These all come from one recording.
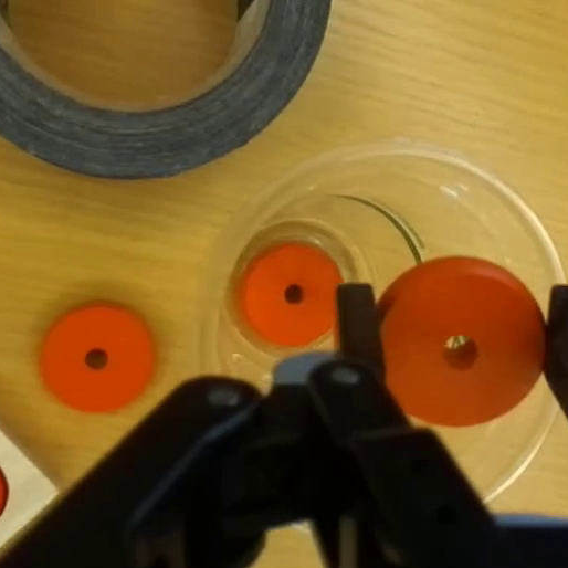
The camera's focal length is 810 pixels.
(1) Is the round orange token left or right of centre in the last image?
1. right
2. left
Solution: 2
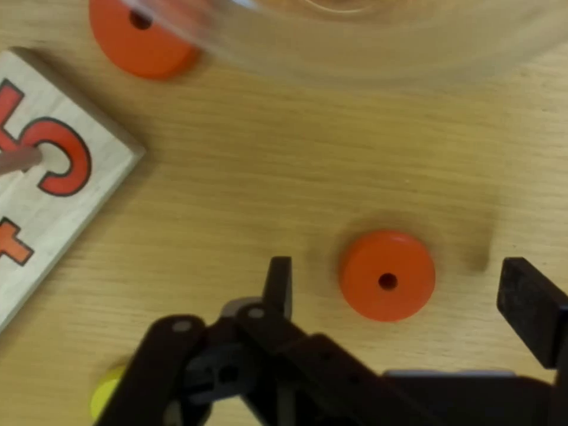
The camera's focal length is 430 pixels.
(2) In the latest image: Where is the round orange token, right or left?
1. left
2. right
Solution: 2
